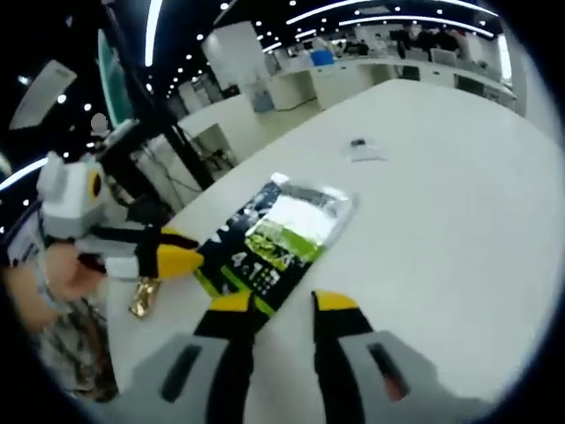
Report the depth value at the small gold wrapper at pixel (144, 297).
0.165 m
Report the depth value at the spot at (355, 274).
0.123 m
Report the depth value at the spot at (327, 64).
2.018 m
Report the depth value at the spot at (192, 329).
0.127 m
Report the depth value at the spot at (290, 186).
0.220 m
